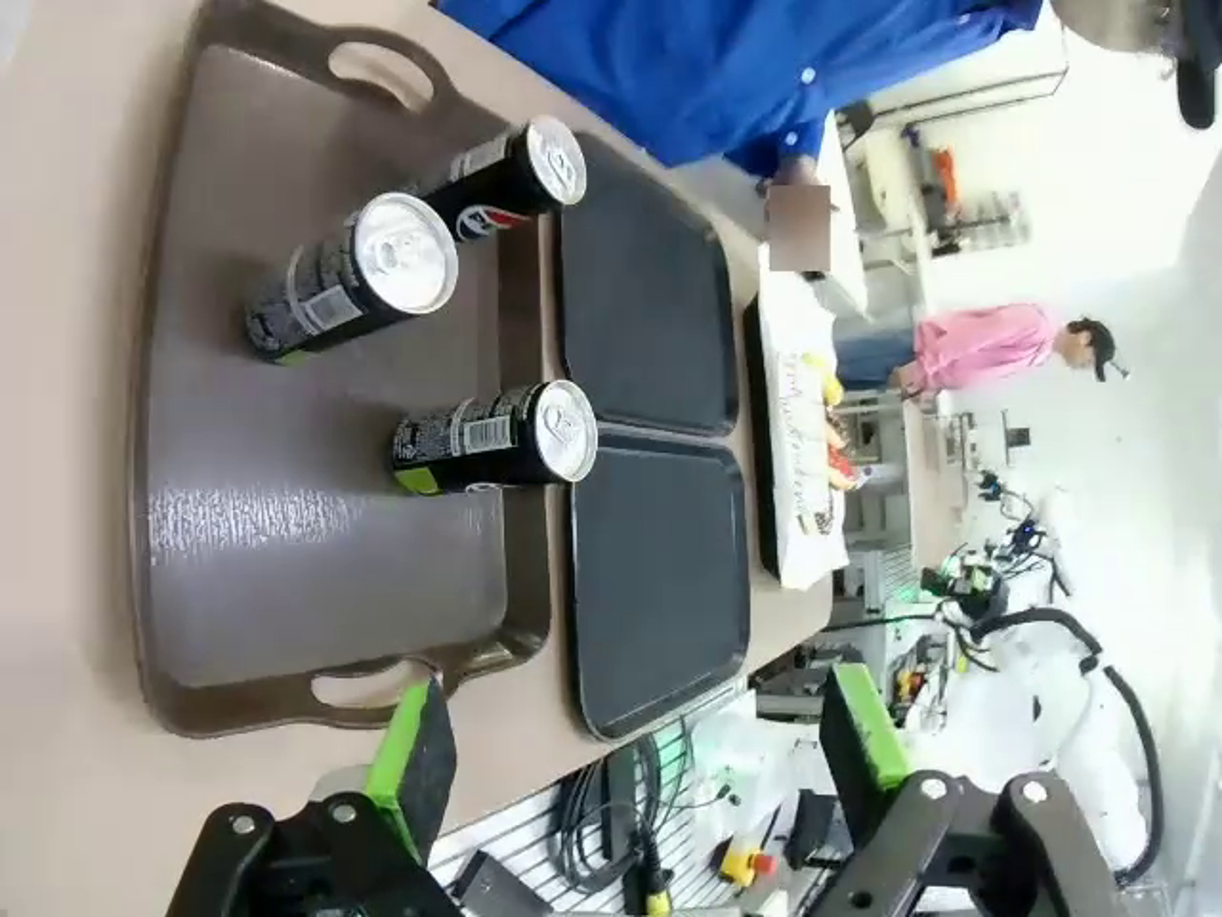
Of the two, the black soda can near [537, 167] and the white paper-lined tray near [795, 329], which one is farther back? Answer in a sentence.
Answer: Given the black soda can near [537, 167] and the white paper-lined tray near [795, 329], the farther one from the lens is the white paper-lined tray.
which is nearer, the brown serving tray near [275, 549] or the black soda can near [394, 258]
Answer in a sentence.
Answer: Comparing the brown serving tray near [275, 549] with the black soda can near [394, 258], the nearer to the camera is the black soda can.
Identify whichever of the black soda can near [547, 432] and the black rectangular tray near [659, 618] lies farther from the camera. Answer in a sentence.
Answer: Of the black soda can near [547, 432] and the black rectangular tray near [659, 618], the one with the larger depth is the black rectangular tray.
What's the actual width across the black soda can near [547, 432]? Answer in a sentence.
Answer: The physical width of the black soda can near [547, 432] comes out to 45 mm.
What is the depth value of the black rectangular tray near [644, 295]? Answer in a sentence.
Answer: Looking through the camera, the black rectangular tray near [644, 295] is about 663 mm away.
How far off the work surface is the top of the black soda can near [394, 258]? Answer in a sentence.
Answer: Measured up from the work surface, the highest point of the black soda can near [394, 258] is at 121 mm.
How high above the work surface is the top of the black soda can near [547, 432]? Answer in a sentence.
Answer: The top of the black soda can near [547, 432] is 121 mm above the work surface.
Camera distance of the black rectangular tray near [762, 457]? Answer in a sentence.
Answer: The depth of the black rectangular tray near [762, 457] is 902 mm.
